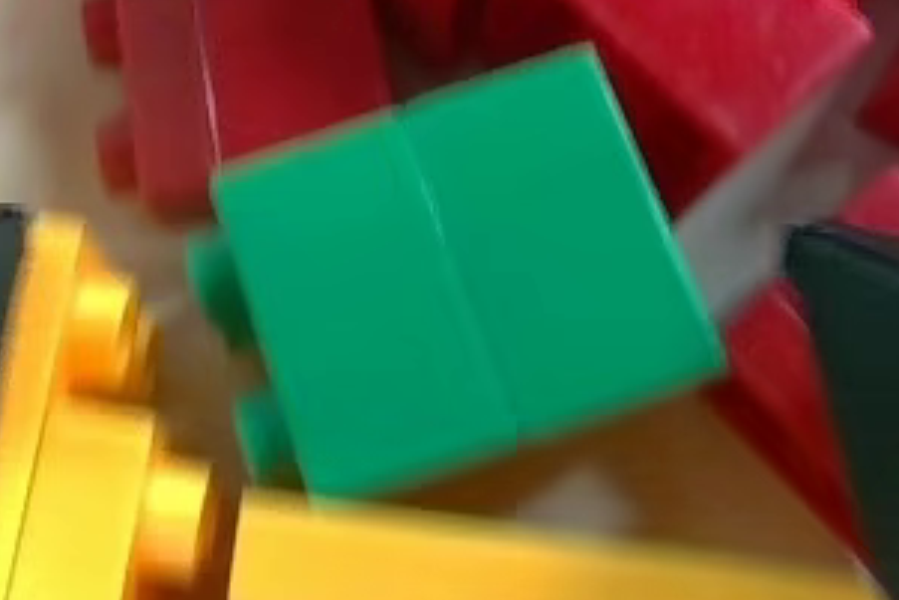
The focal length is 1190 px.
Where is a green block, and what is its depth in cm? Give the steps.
Location: (560, 243)
Endpoints: (498, 80), (626, 405)
Apparent span = √((626 - 498)² + (405 - 80)²) = 349 px
True span ≈ 2.9 cm
Distance = focal length · true span / apparent span = 1190 · 2.9 / 349 = 9.9 cm
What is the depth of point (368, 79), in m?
0.12
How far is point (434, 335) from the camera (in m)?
0.10
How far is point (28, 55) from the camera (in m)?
0.14
